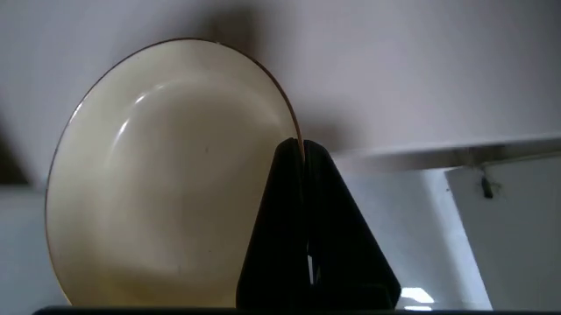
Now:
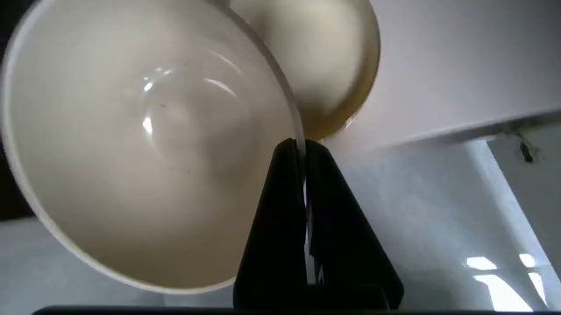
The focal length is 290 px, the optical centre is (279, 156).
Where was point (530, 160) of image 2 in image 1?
[490, 196]
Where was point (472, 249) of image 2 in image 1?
[418, 282]
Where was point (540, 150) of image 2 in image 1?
[502, 188]
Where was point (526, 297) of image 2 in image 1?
out of view
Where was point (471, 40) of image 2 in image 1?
[469, 45]
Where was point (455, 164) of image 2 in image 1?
[410, 192]
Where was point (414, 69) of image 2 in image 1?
[400, 68]
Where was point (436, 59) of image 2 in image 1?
[427, 61]
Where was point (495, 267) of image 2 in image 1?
[434, 300]
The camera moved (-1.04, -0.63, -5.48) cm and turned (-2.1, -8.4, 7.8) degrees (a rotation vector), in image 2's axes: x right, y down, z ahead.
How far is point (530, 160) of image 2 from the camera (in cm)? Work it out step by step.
In image 1: (490, 196)
Lens distortion: small
Without the rotation = (490, 196) rotated by (2.1, 8.4, -7.8) degrees = (566, 154)
Disparity in x = 566 - 530 = 36 px
Pixels from centre = 566 - 279 = 287 px
Depth = (focal length * move right - pixels from centre * move ahead) / disparity = (290 * (-1.04) - 287 * (-5.48)) / 36 = (-301.6 - (-1572.76)) / 36 = 1271.16 / 36 = 35.3 cm
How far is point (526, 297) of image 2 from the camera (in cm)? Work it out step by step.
In image 1: out of view, so can't triangulate
Estimated depth ~ 52.6 cm
